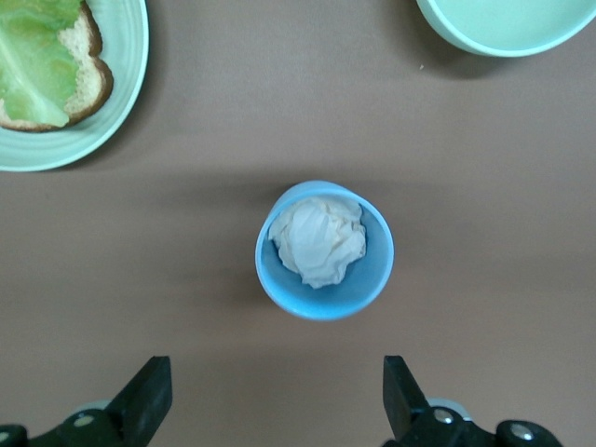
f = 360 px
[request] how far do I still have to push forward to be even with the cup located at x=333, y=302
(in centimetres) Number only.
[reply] 7.1
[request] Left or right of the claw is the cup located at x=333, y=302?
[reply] right
